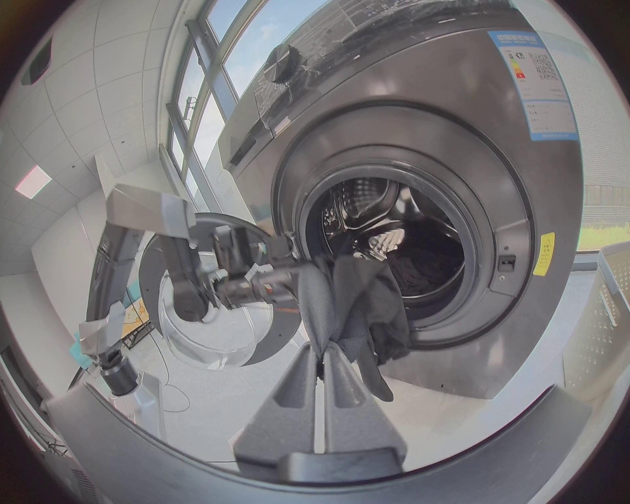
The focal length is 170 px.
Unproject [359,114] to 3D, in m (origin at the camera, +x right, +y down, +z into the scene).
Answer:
(0.048, -0.154, 0.156)

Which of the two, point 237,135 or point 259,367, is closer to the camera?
point 237,135

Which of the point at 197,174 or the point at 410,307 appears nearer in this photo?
the point at 410,307

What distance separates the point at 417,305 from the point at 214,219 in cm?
45.5

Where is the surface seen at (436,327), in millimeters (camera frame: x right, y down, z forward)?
(215, 136, 250)

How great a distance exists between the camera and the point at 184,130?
1694 millimetres

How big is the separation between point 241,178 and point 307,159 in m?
0.21

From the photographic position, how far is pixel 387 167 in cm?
17.5

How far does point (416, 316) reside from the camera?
0.29 m

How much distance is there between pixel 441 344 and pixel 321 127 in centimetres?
41.8

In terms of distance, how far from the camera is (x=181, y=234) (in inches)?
7.39

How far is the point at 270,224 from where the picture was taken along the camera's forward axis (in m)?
0.39

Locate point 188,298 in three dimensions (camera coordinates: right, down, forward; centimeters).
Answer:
(-17.4, 6.4, 19.6)

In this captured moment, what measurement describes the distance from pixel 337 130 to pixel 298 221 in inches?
6.97

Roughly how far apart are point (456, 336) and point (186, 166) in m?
3.50

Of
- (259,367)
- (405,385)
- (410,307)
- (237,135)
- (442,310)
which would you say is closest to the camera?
(442,310)

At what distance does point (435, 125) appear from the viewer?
0.389 ft

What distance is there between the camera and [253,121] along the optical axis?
0.23m

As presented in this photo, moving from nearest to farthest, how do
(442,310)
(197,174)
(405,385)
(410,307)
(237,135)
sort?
1. (442,310)
2. (237,135)
3. (410,307)
4. (405,385)
5. (197,174)

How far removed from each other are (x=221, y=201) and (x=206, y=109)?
1.14m

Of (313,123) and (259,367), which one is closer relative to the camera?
(313,123)

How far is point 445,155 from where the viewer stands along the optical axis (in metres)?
0.13

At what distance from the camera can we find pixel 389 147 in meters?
0.16
